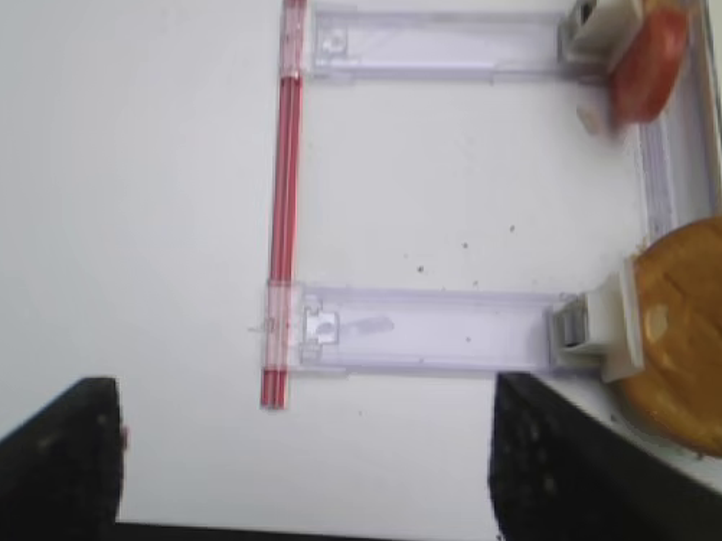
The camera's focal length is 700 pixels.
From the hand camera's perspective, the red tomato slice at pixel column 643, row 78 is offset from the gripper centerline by 34 mm up.
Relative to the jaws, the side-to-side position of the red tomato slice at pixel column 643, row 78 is 138 mm right.
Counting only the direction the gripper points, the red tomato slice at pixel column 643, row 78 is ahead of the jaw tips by 189 mm.
